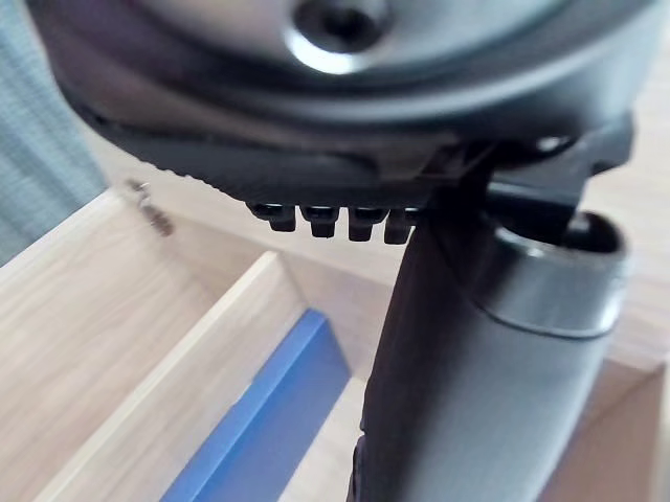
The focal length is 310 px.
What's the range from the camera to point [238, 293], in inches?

I'd say 13.6in.

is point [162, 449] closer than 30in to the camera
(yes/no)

yes

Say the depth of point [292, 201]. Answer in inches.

Approximately 2.8in.

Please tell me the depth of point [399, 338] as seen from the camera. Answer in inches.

Approximately 2.6in.

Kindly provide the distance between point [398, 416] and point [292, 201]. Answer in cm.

The distance is about 5.2cm.

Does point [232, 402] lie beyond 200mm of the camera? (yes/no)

yes

